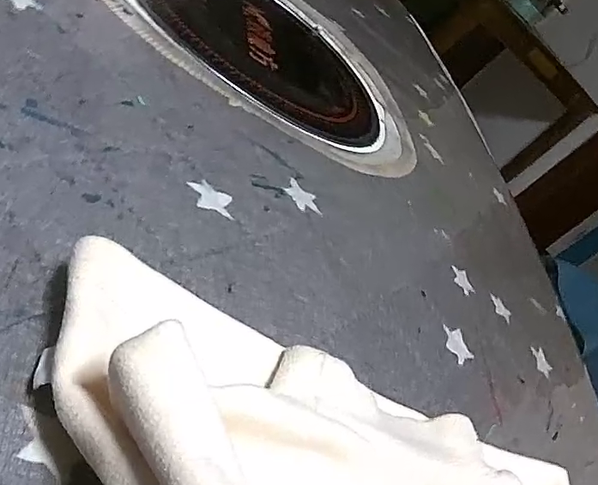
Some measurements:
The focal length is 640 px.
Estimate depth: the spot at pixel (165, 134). 28.8 centimetres
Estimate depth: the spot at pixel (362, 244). 34.9 centimetres
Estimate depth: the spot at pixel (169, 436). 12.5 centimetres
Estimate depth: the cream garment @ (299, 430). 18.5 centimetres
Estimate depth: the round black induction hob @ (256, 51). 44.9 centimetres
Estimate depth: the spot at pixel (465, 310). 39.1 centimetres
